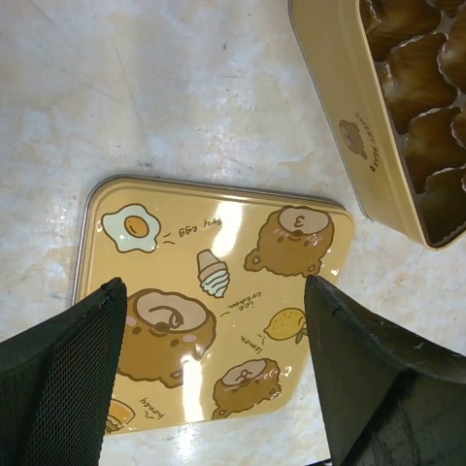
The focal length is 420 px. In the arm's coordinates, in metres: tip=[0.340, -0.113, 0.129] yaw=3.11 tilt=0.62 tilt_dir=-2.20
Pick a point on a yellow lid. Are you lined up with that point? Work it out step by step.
Yellow lid: at (234, 209)
Going straight down, the gripper lands at: (149, 207)
Error right in the image: about 0.052 m
Error up in the image: about -0.006 m
Image right, in the arm's axes = (cos(yaw), sin(yaw)) = (cos(3.11), sin(3.11)) = (-1.000, 0.032)
Image up, in the arm's axes = (-sin(yaw), cos(yaw)) = (-0.032, -1.000)
Move = error right * image right + error up * image up = 0.052 * (-1.000, 0.032) + (-0.006) * (-0.032, -1.000) = (-0.052, 0.008) m
Goal = tip + move = (0.340, -0.113) + (-0.052, 0.008) = (0.288, -0.105) m
Length of the move = sqrt((-0.052)^2 + 0.008^2) = 0.053 m
Lined up (within 0.02 m)? 0.053 >= 0.02, so no
